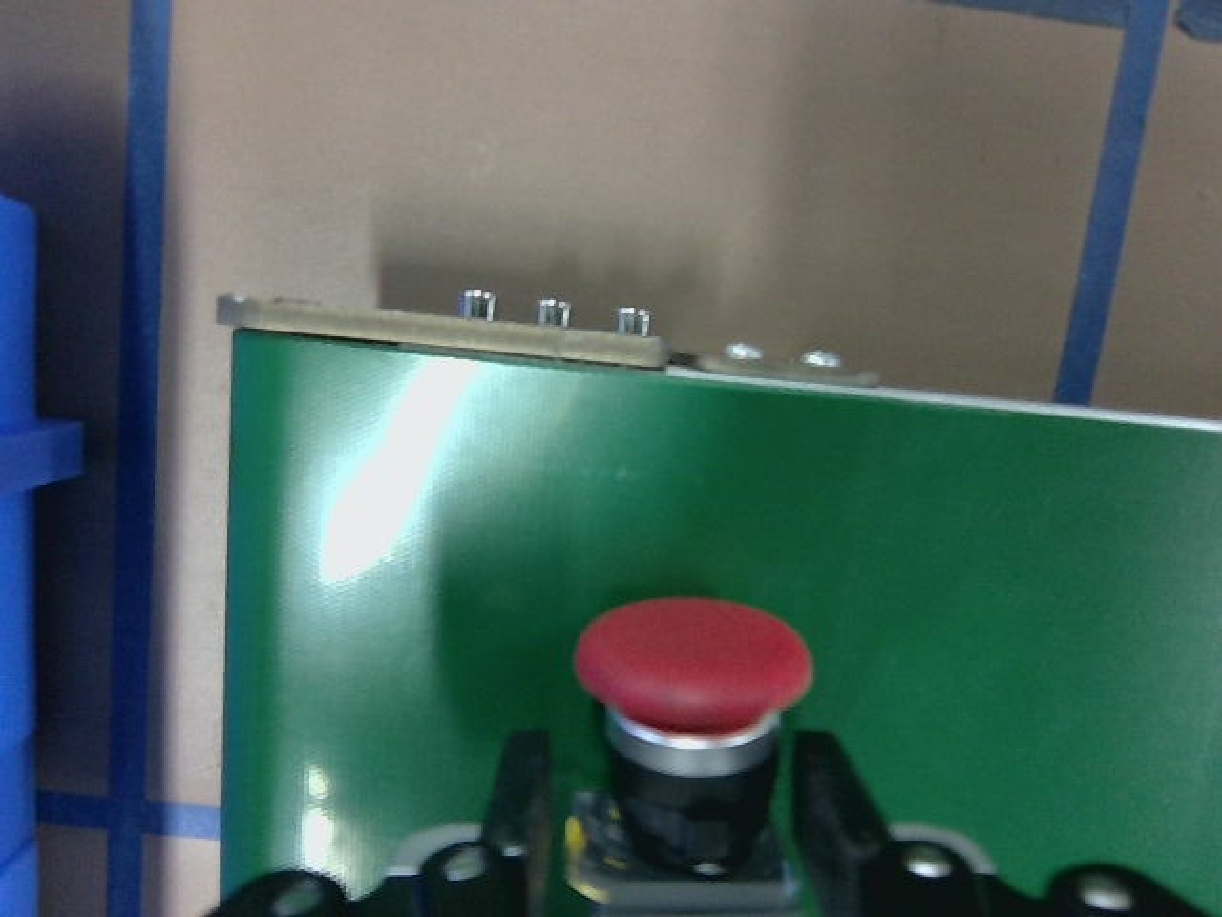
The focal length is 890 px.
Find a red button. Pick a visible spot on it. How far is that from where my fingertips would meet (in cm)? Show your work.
Where the fingertips would meet: pixel (684, 779), depth ≈ 16.0 cm
Red button: pixel (707, 667), depth ≈ 14.1 cm
Forward = object depth − fingertip depth = 14.1 − 16.0 = -1.9 cm
Right of the fingertips ≈ 0.2 cm
Down from the fingertips ≈ -2.5 cm
Distance = √(forward² + right² + down²) = √((-1.9)² + 0.2² + (-2.5)²) = 3.1 cm
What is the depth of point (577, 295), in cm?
22.5
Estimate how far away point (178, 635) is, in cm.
23.9
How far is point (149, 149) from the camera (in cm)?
21.7
